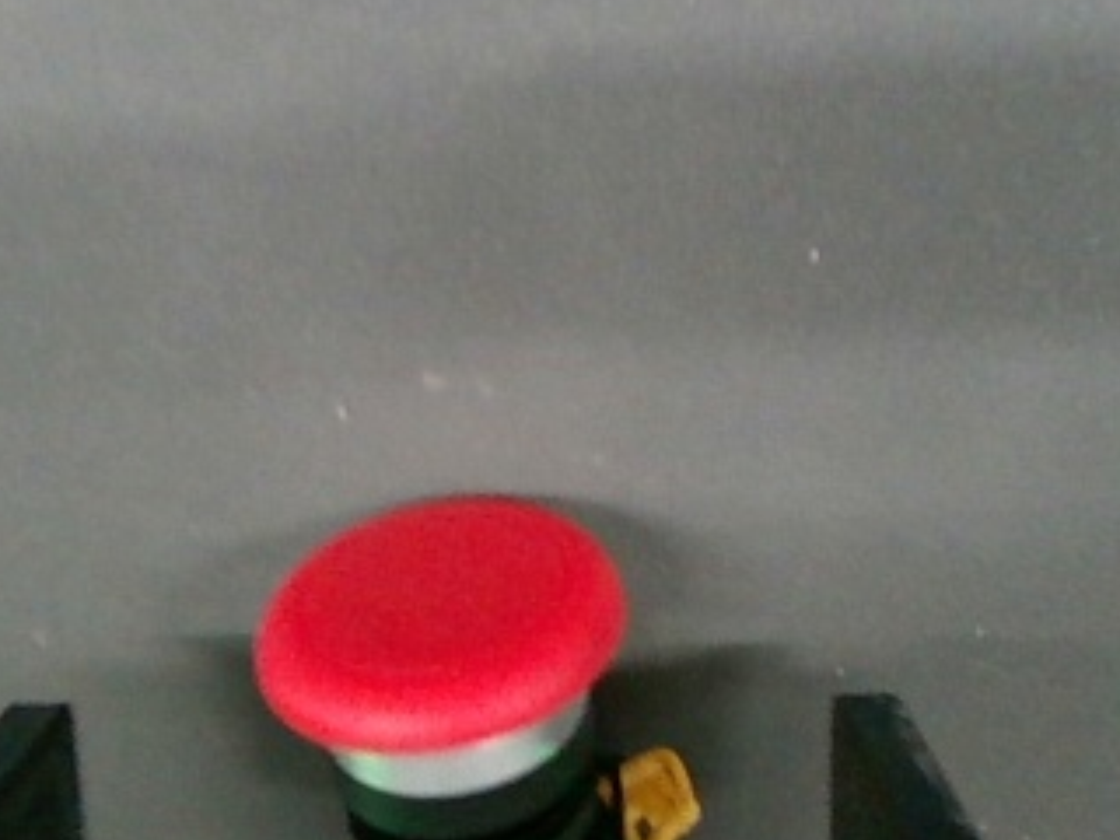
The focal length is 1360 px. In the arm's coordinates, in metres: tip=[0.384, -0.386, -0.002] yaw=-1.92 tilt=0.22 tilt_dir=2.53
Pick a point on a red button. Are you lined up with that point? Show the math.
Red button: at (446, 624)
Spot straight below the gripper: (461, 793)
Gap right in the picture ≈ 0.002 m
Gap up in the picture ≈ 0.033 m
Picture right, in the arm's axes = (cos(yaw), sin(yaw)) = (cos(-1.92), sin(-1.92)) = (-0.342, -0.940)
Picture up, in the arm's axes = (-sin(yaw), cos(yaw)) = (0.940, -0.342)
Move = gap right × picture right + gap up × picture up = 0.002 × (-0.342, -0.940) + 0.033 × (0.940, -0.342) = (0.030, -0.013) m
Goal = tip + move = (0.384, -0.386) + (0.030, -0.013) = (0.414, -0.399) m
Distance to move = √(0.030² + (-0.013)²) = 0.033 m
Lined up (within 0.02 m)? 0.033 ≥ 0.02, so no
